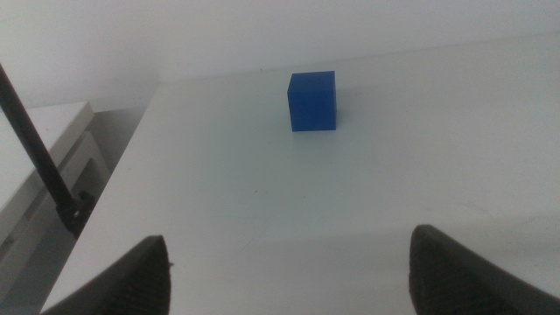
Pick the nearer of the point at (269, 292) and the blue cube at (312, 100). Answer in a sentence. The point at (269, 292) and the blue cube at (312, 100) differ in depth, and the closer of them is the point at (269, 292).
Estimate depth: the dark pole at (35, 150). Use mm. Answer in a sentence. The distance between the lens and the dark pole at (35, 150) is 410 mm.
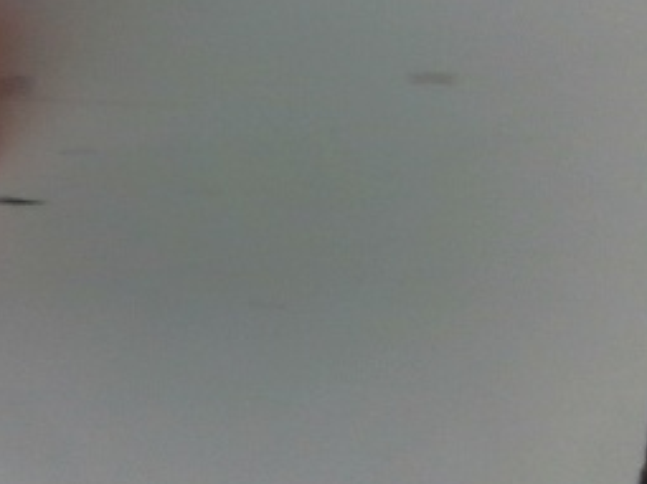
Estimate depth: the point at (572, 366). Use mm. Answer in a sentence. The distance between the lens and the point at (572, 366) is 297 mm.
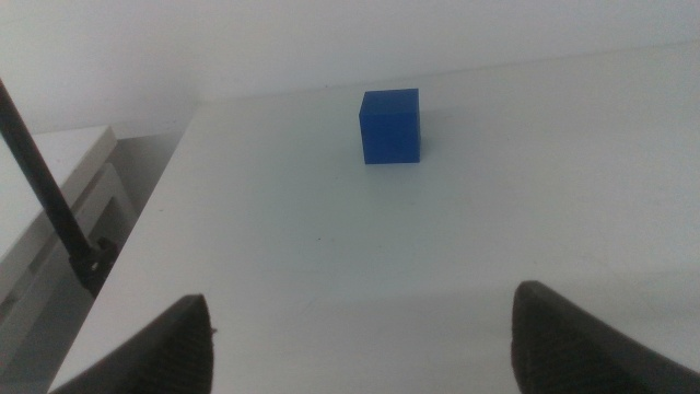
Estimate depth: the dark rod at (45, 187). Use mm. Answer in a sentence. The distance between the lens and the dark rod at (45, 187) is 412 mm.
